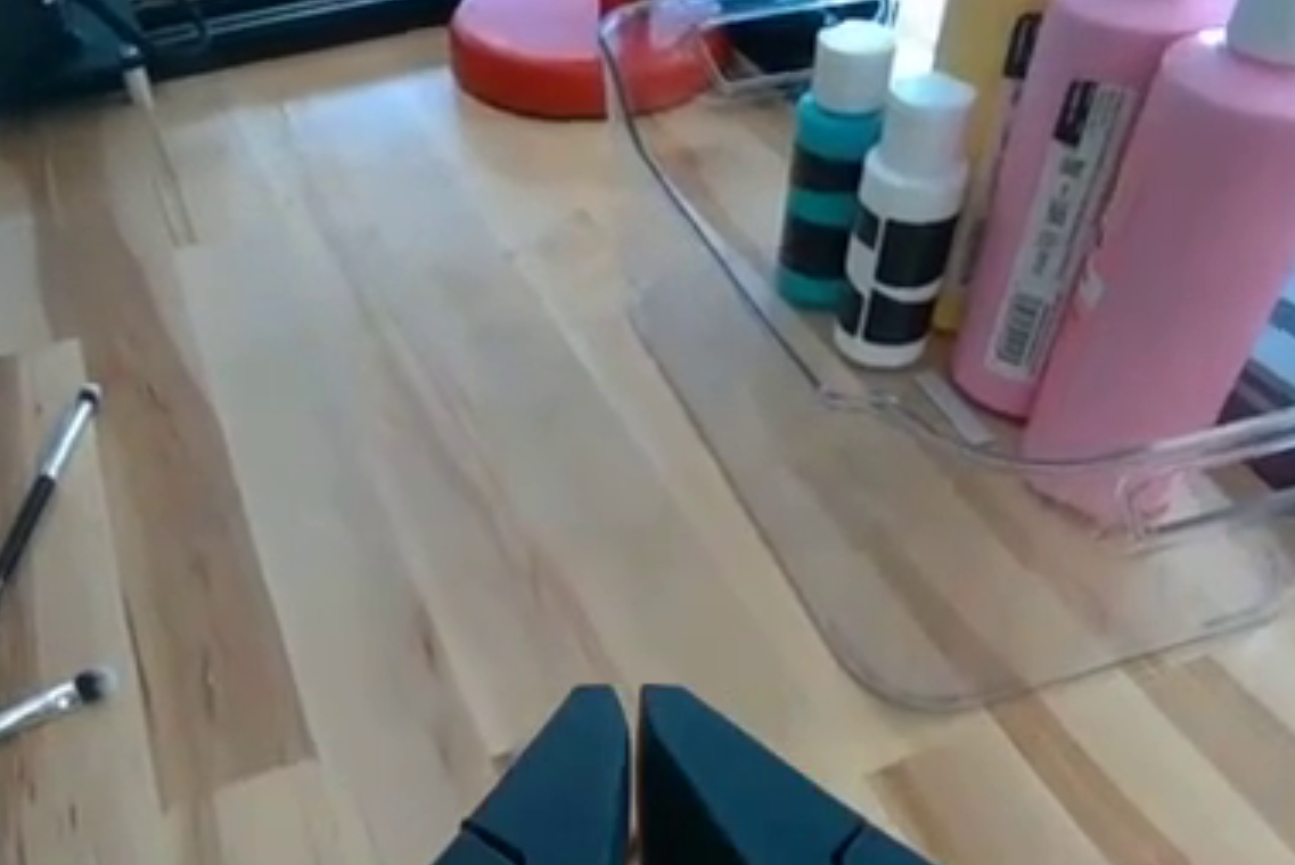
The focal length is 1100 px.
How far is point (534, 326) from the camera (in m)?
0.440
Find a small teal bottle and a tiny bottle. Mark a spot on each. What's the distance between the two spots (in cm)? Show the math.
Small teal bottle: pixel (852, 59), depth: about 36.9 cm
Tiny bottle: pixel (914, 176), depth: about 36.1 cm
Gap in the image plane: about 4.6 cm
Depth gap = 36.9 - 36.1 = 0.8 cm
Straight-line distance = sqrt(gap in the image plane^2 + depth gap^2) = sqrt(4.6^2 + 0.8^2) = 4.7 cm
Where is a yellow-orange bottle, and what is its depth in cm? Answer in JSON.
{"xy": [1006, 15], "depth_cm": 34.0}
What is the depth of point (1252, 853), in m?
0.279
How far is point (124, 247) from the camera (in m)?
0.492
